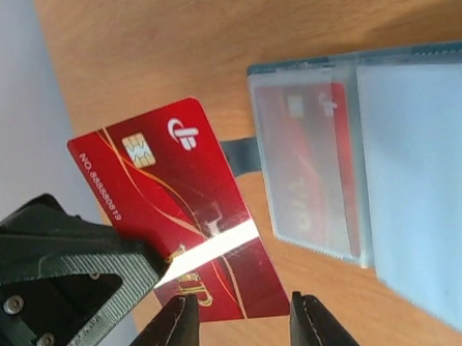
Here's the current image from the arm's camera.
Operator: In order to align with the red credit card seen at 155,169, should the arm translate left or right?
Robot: Left
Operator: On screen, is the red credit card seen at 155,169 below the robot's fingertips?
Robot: No
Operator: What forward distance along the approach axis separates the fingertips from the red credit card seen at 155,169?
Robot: 0.052 m
